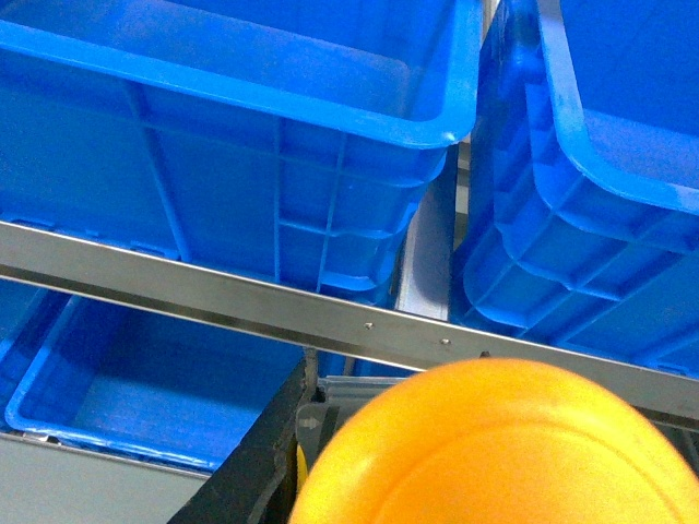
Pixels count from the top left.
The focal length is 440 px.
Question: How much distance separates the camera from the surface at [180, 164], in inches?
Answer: 8.4in

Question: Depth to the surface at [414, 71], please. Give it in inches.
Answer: 17.9in

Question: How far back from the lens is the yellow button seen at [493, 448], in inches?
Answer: 2.3in

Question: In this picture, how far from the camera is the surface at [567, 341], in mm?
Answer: 295mm

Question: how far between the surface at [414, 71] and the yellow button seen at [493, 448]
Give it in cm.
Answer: 46.1cm

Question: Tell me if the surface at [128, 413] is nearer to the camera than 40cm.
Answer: no

